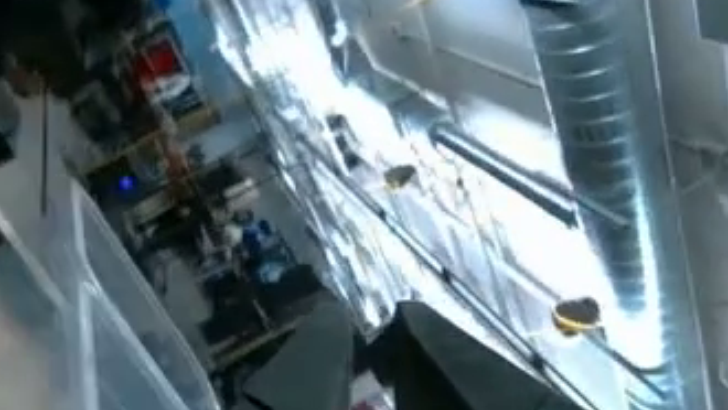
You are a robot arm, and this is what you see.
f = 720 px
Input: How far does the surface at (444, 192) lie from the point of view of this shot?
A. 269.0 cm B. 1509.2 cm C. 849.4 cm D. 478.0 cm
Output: D
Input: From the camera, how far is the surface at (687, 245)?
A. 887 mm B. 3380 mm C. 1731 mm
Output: B
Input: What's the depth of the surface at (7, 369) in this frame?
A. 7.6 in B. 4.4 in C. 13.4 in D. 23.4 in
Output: D
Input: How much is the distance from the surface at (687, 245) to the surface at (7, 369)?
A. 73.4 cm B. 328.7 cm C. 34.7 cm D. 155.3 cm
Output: B
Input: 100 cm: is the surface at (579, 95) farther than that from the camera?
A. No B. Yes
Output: B
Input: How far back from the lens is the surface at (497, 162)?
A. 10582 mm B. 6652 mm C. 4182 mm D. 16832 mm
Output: C
